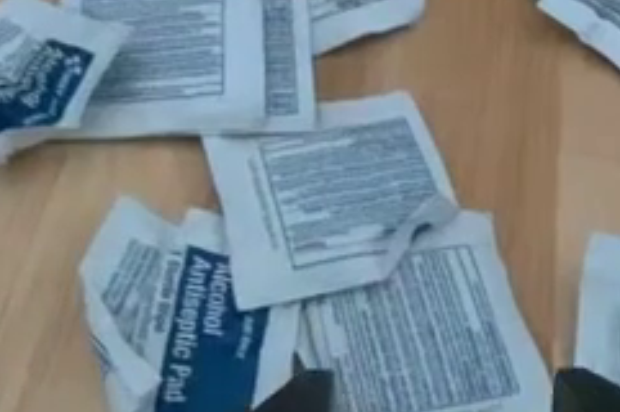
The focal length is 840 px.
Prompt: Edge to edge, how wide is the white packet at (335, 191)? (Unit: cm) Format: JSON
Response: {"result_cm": 4.9}

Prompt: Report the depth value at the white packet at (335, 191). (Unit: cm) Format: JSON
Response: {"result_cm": 17.8}

